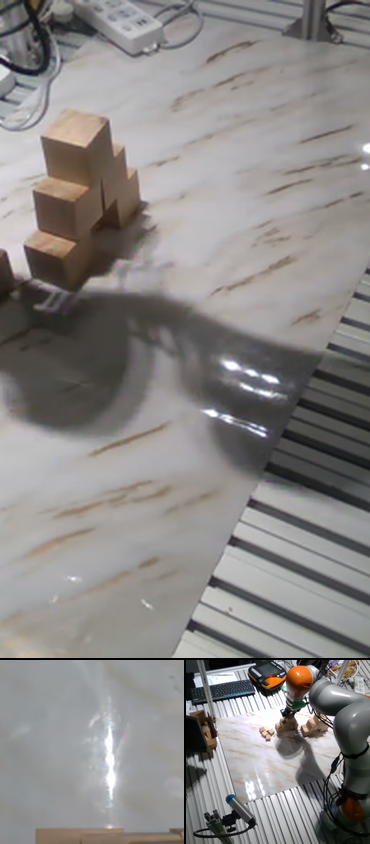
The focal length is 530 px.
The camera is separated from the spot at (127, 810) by 347 mm.
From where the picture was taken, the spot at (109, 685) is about 357 mm away.
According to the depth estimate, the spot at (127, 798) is 348 mm from the camera.
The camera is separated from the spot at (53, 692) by 356 mm.
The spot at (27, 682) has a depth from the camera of 357 mm.
